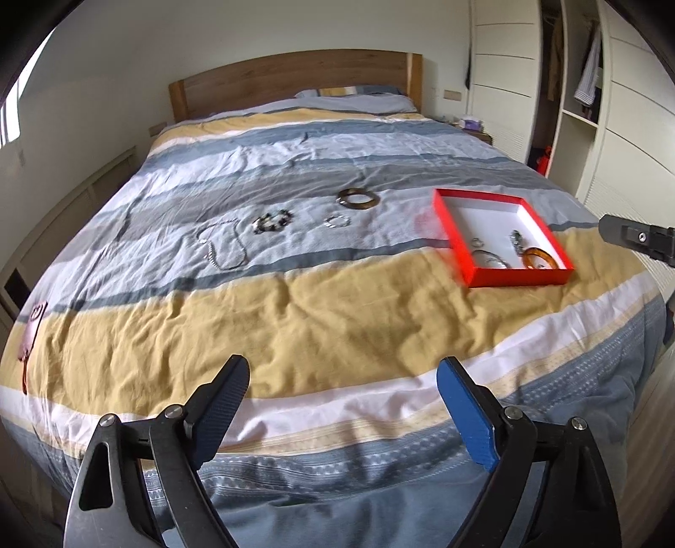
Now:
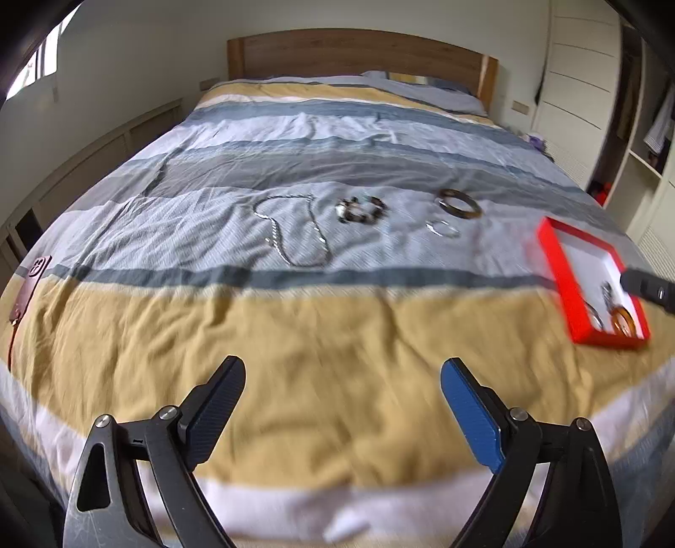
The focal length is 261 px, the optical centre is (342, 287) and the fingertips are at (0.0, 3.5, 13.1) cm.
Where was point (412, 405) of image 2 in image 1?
[290, 339]
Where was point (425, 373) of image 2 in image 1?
[301, 319]
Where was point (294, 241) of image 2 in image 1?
[223, 254]
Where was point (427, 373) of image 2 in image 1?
[303, 319]
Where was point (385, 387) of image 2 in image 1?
[276, 332]
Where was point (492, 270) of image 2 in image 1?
[378, 243]
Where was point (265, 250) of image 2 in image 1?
[204, 264]
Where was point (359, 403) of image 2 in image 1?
[258, 344]
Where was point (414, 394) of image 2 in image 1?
[293, 332]
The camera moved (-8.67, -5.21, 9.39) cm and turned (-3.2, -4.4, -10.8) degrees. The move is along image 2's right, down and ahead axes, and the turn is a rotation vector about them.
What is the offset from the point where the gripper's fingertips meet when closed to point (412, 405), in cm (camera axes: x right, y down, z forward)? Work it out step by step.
In image 1: (290, 339)
Lens distortion: too large to triangulate
Estimated depth ≈ 16.0 cm
Right of the camera ≈ 4.7 cm
Down from the camera ≈ 8.0 cm
From the fingertips = (right, down, depth) - fingertips = (4.7, 8.0, 16.0) - (0.0, 3.5, 13.1) = (4.7, 4.5, 2.9) cm
If I closed now, would that point be between the fingertips? no
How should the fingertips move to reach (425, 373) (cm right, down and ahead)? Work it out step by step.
In image 1: (301, 319)
Lens distortion: small
Without the rotation = (301, 319) rotated by (3.2, 4.4, 10.8) degrees = (318, 298)
Parallax in x = 318 - 425 = -107 px
Pixels from centre = 318 - 342 = -24 px
Depth = (focal length · move right - pixels from centre · move ahead) / parallax = (261 · (-8.67) - (-24) · 9.39) / (-107) = (-2262.87 - (-225.36)) / (-107) = -2037.51 / (-107) = 19.0 cm
Right of the camera ≈ 6.5 cm
Down from the camera ≈ 6.8 cm
From the fingertips = (right, down, depth) - fingertips = (6.5, 6.8, 19.0) - (0.0, 3.5, 13.1) = (6.5, 3.3, 5.9) cm
If I closed now, would that point be between the fingertips? no
